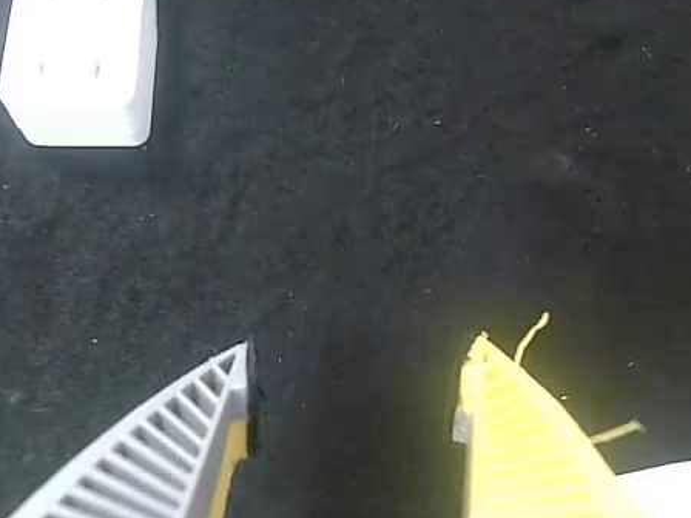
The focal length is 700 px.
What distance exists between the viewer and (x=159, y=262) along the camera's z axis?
0.17 meters

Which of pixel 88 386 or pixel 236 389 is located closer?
pixel 236 389

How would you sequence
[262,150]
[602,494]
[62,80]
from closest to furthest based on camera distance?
[602,494], [62,80], [262,150]

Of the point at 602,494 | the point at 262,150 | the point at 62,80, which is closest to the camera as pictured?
the point at 602,494

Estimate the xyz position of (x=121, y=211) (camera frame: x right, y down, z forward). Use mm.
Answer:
(-55, -11, 170)

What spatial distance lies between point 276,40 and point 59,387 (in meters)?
0.10

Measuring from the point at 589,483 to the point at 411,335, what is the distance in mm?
78

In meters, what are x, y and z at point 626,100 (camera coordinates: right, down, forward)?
(0.076, -0.043, 0.193)

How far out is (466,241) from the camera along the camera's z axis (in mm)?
176

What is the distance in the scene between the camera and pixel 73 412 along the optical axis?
0.15m

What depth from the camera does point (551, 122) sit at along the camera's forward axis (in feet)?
0.62

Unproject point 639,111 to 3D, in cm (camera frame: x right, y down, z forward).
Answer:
(7.9, -4.0, 19.2)

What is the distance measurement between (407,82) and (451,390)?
0.08 metres

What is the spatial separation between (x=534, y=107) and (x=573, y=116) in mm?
11

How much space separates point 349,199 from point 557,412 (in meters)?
0.09

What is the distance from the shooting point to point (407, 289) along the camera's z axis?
171mm

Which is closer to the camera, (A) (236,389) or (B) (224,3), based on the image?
(A) (236,389)

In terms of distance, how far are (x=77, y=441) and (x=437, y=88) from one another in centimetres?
12.5

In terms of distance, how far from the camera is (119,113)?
0.520 ft

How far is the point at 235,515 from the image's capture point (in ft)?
0.50

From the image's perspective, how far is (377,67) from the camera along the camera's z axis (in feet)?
0.62

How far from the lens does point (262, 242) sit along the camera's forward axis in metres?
0.17

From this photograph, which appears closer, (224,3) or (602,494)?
(602,494)
